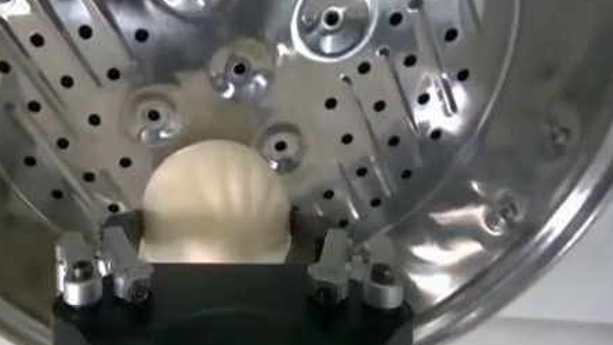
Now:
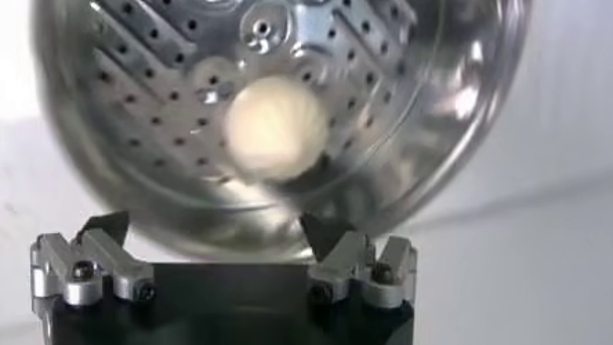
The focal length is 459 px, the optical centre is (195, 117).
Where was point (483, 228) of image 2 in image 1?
hidden
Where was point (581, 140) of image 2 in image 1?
[584, 276]
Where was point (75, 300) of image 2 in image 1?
on the gripper
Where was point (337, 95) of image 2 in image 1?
[311, 182]
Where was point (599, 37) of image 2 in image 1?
out of view
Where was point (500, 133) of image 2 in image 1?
hidden
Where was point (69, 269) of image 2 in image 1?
on the gripper
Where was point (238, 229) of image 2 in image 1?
hidden
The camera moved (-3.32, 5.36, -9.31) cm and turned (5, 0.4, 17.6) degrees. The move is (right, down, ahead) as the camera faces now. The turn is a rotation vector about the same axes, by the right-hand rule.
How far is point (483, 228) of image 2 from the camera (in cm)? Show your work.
In image 1: hidden, so can't triangulate
Estimated depth ≈ 56.6 cm
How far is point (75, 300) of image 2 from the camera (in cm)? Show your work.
In image 1: it moves with the camera, so can't triangulate
Estimated depth ≈ 13.9 cm
